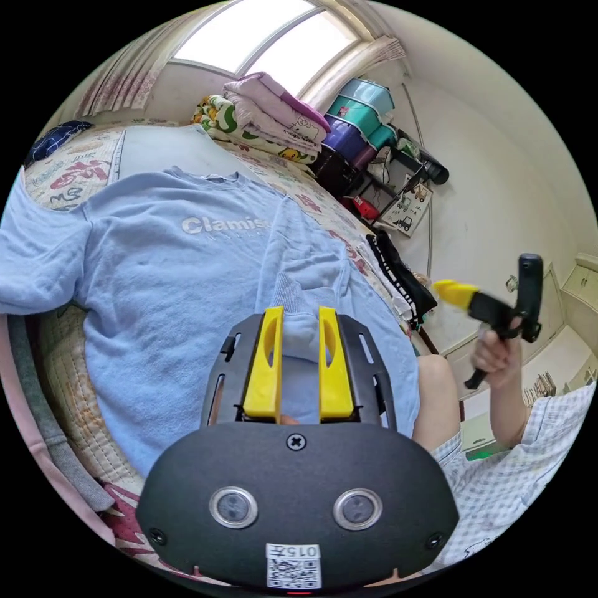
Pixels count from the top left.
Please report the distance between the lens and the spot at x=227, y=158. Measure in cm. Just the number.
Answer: 57.4
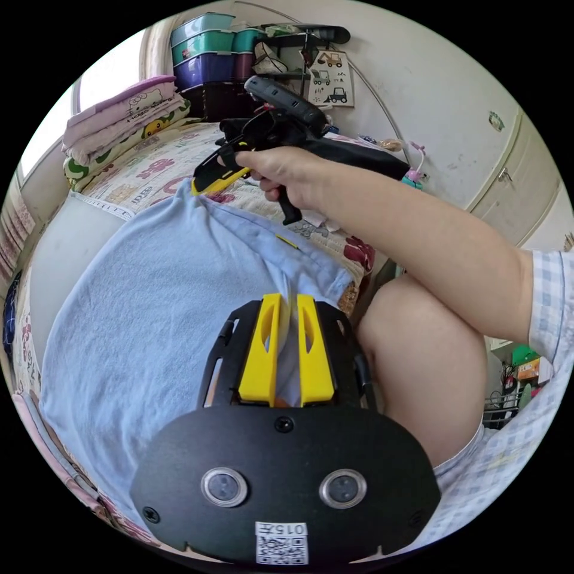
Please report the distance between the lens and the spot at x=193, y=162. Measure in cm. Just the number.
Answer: 42.2
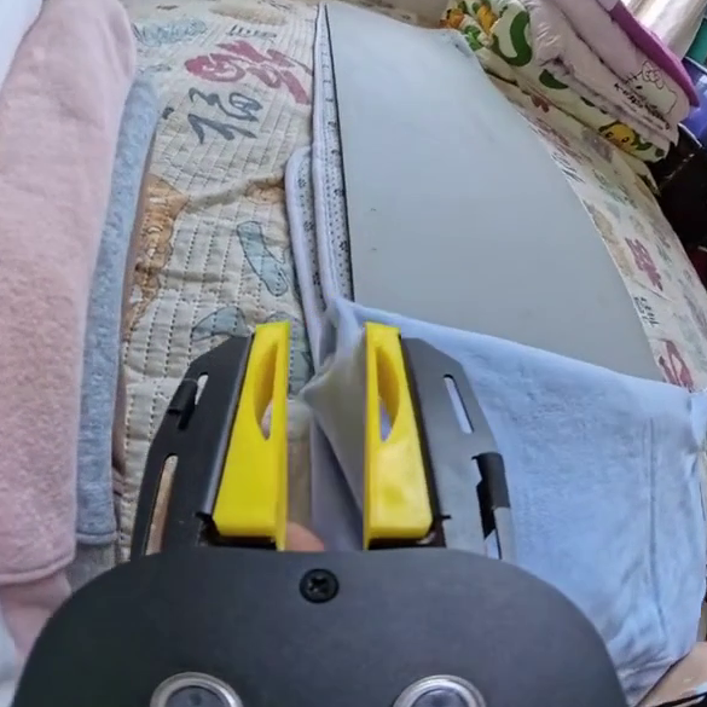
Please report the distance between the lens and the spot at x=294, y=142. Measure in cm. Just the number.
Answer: 36.6
